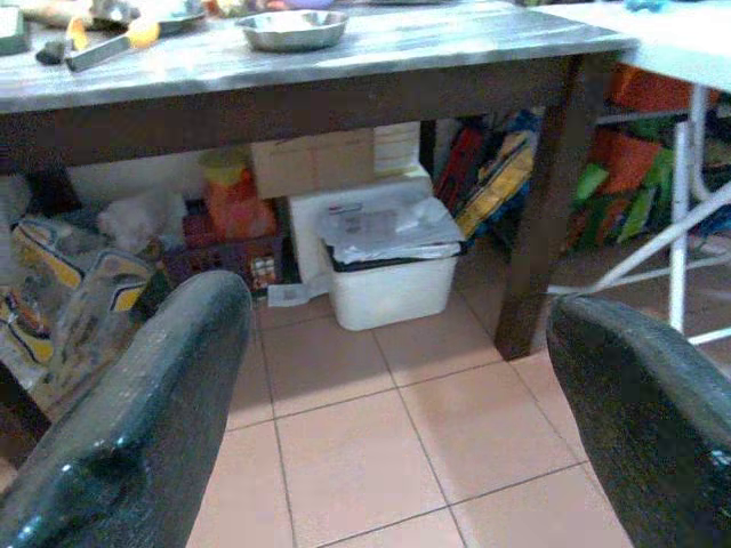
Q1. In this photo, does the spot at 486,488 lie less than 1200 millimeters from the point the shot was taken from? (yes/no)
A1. yes

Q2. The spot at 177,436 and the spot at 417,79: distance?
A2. 626 millimeters

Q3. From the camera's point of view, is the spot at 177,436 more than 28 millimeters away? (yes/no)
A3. yes

